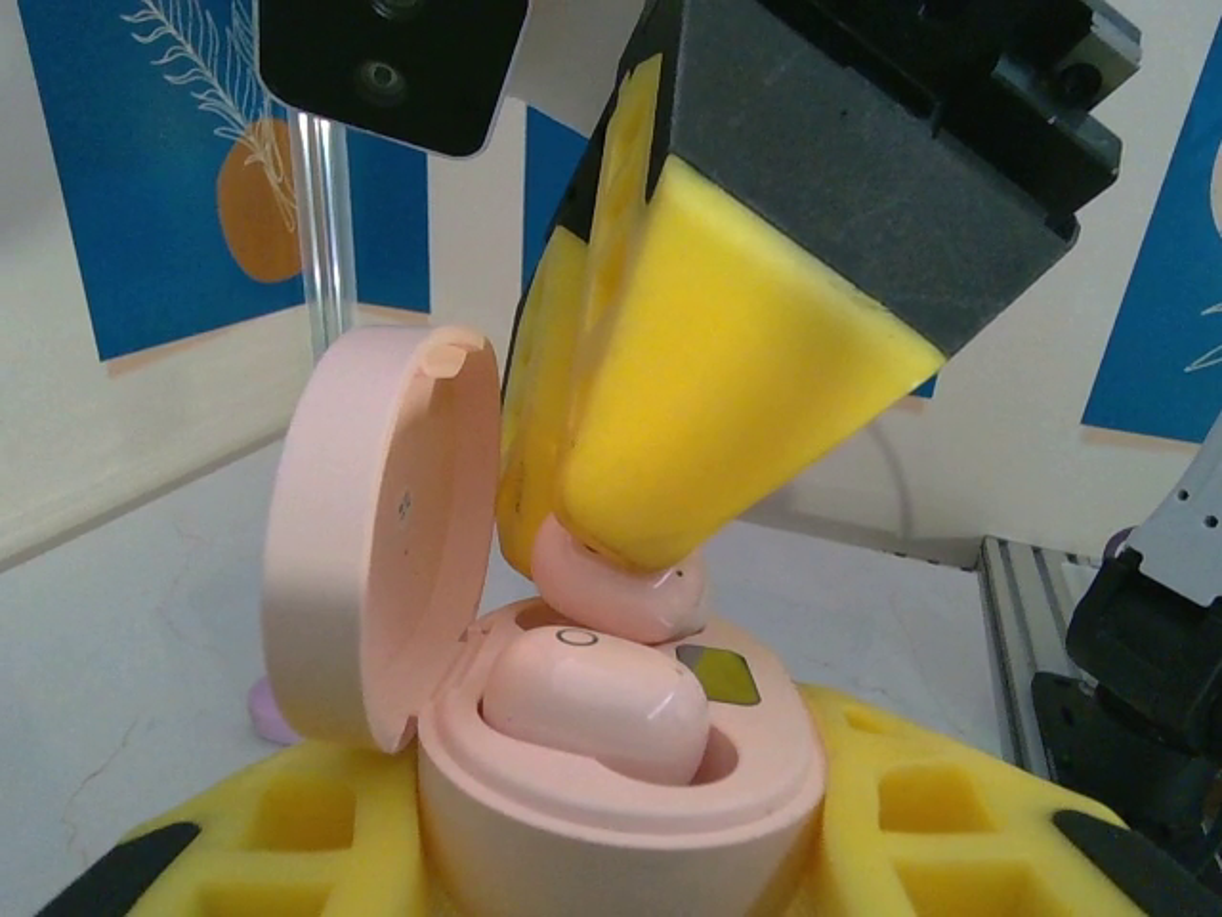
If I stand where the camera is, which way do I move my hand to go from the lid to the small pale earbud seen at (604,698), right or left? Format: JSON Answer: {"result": "right"}
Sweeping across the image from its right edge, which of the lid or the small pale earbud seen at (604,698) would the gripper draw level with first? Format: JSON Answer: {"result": "the small pale earbud"}
